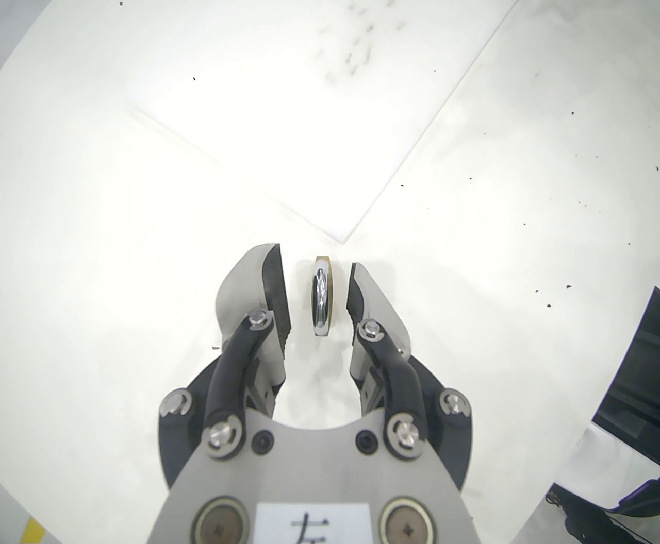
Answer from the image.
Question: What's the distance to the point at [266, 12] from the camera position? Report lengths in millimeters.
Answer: 175mm

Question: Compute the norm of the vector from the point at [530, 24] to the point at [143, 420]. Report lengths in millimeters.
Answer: 423mm

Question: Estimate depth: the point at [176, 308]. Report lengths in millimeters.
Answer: 169mm

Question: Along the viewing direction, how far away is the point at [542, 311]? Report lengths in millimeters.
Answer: 163mm

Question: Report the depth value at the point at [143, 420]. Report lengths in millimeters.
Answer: 168mm

